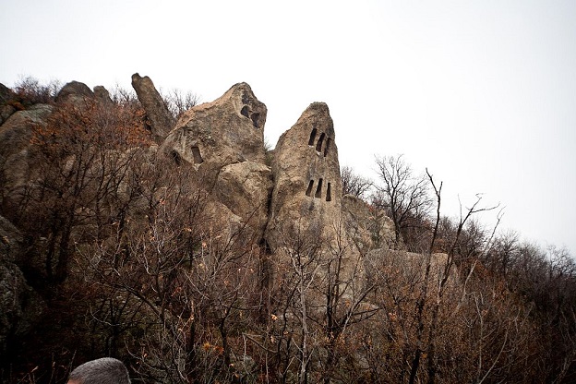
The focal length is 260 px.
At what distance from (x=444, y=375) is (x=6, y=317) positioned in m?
9.76

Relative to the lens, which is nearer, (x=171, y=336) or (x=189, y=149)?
(x=171, y=336)

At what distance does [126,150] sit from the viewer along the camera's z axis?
37.0ft

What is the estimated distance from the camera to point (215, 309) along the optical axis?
535cm

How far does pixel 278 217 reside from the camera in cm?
1562

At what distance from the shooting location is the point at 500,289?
1130 centimetres

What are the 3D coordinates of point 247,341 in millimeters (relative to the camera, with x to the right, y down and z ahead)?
(-1255, 4658, 8250)

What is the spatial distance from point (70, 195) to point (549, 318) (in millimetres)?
23166

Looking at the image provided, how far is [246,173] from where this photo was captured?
1622cm

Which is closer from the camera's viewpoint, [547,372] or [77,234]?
[547,372]

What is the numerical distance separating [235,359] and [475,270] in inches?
628

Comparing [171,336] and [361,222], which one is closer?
[171,336]

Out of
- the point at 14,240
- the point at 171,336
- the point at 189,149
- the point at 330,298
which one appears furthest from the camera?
the point at 189,149

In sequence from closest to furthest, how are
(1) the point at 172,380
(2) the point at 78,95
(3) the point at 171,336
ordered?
(1) the point at 172,380
(3) the point at 171,336
(2) the point at 78,95

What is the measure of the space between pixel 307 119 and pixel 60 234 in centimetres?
1428

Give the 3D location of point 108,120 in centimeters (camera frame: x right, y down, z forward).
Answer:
(-718, -286, 1056)

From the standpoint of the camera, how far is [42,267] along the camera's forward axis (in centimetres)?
842

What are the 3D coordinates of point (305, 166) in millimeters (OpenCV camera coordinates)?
(1085, -1613, 16781)

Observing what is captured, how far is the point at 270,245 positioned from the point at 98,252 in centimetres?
948

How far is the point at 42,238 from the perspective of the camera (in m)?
8.86

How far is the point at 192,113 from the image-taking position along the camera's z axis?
17.8 metres

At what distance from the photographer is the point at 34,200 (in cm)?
994

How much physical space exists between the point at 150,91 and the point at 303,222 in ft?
52.1
